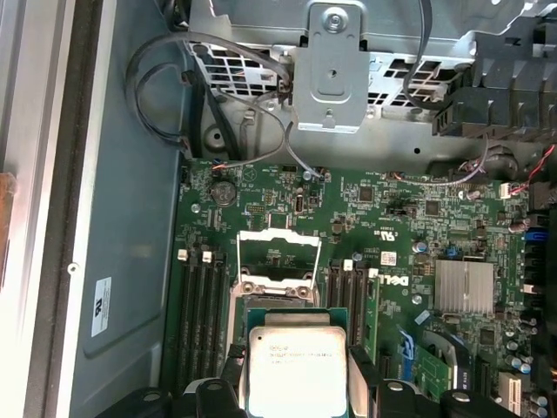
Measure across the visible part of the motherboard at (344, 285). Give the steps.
True size ≈ 31.2 cm
Opposite edges: (171, 275), (535, 298)
Size in the image = √((535 - 171)² + (298 - 275)²) = 365 px
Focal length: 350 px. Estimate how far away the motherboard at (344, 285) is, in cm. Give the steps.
Depth = focal length · true size / size in the image = 350 · 31.2 / 365 = 29.9 cm
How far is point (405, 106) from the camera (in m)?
0.31
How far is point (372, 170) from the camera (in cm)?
31.3
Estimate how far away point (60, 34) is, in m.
0.33
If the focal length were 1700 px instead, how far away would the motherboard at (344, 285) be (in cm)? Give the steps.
Depth = focal length · true size / size in the image = 1700 · 31.2 / 365 = 145.3 cm
